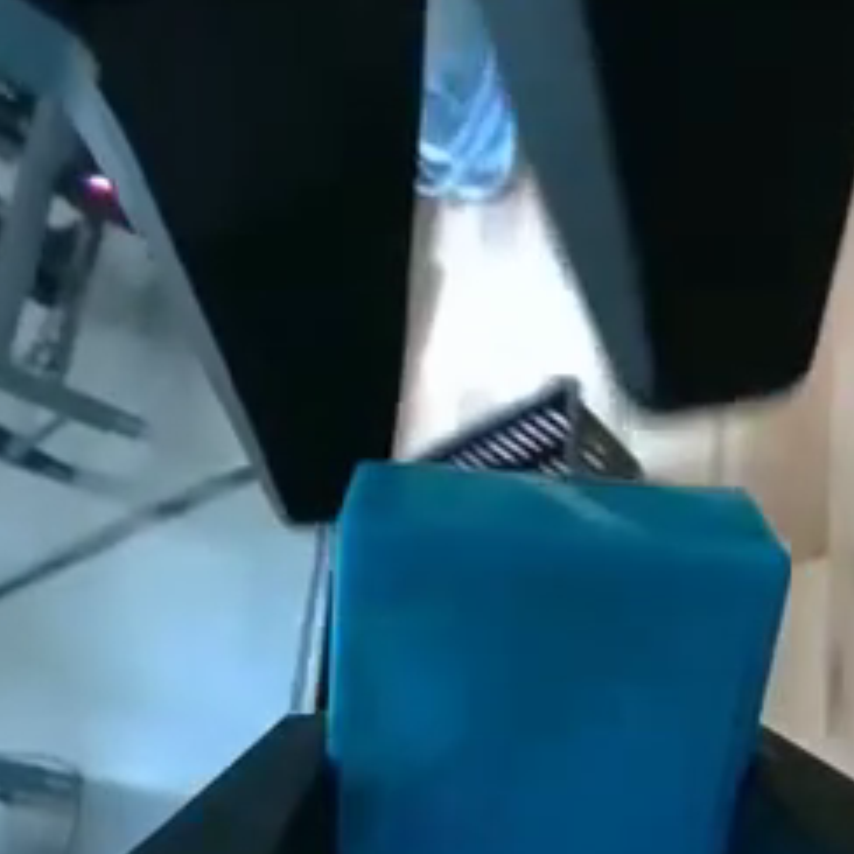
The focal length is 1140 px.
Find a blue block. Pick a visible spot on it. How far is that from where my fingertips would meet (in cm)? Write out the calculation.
Where the fingertips would meet: pixel (510, 791), depth ≈ 11.0 cm
Blue block: pixel (558, 607), depth ≈ 8.5 cm
Ahead = object depth - fingertip depth = 8.5 - 11.0 = -2.5 cm
Right of the fingertips ≈ 0.1 cm
Down from the fingertips ≈ -1.8 cm
Distance = √(ahead² + right² + down²) = √((-2.5)² + 0.1² + (-1.8)²) = 3.1 cm
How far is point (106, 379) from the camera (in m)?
3.843
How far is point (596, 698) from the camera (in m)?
0.088
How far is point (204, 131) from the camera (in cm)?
11.8
